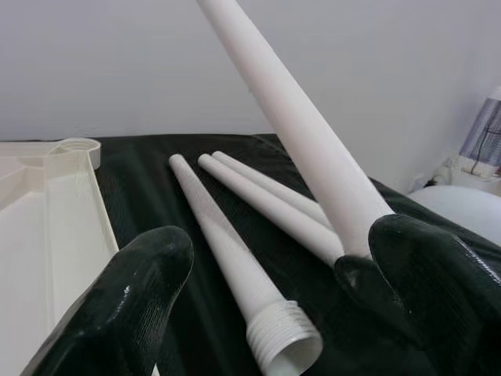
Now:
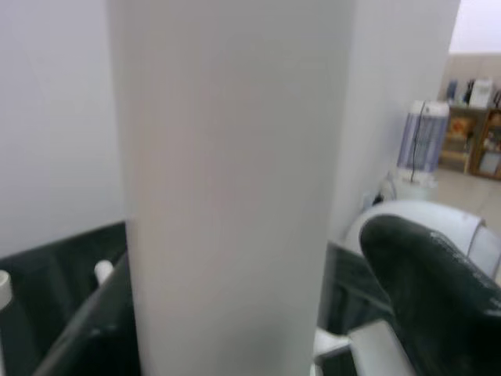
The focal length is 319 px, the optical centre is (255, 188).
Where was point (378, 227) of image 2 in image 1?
on the gripper
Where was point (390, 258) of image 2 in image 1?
on the gripper
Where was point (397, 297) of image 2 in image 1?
on the gripper
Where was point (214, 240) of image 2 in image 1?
out of view
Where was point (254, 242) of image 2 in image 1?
out of view
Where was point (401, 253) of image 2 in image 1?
on the gripper
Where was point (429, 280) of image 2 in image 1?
on the gripper
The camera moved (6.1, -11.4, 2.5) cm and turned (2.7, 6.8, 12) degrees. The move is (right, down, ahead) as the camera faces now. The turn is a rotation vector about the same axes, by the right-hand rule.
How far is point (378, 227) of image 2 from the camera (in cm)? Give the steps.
Match in image 1: it moves with the camera, so can't triangulate
Depth: about 9.3 cm
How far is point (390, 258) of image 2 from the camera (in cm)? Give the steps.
Match in image 1: it moves with the camera, so can't triangulate
Depth: about 8.7 cm
